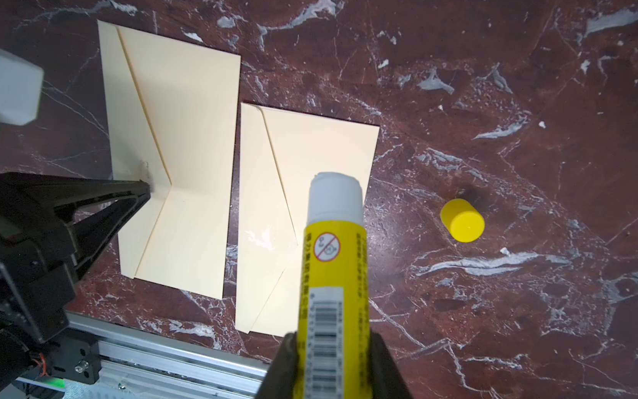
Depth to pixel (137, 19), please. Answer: 0.199 meters
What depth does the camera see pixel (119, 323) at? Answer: 0.312 meters
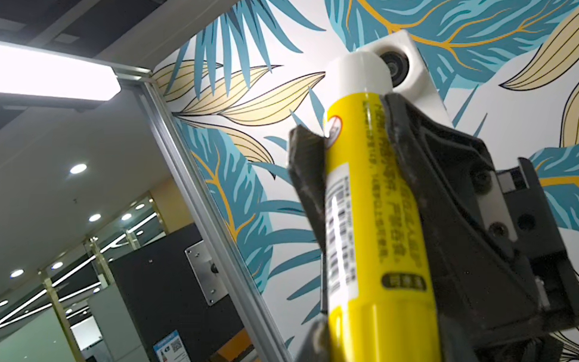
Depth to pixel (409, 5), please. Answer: 0.597 meters
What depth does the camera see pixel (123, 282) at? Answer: 0.807 meters
